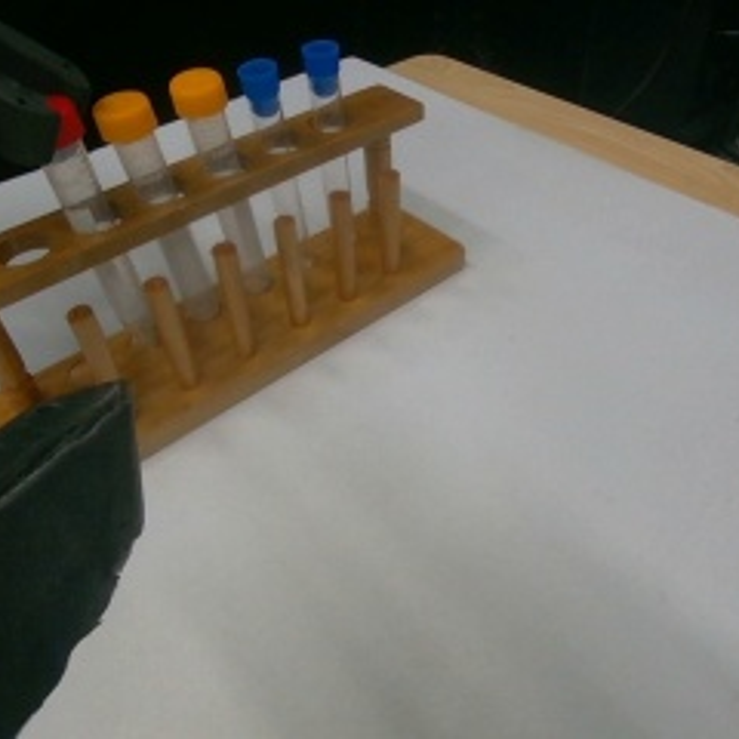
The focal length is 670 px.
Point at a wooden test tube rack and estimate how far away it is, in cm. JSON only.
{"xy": [361, 266], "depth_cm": 35.5}
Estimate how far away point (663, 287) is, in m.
0.359
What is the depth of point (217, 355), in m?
0.310
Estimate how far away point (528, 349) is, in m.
0.329
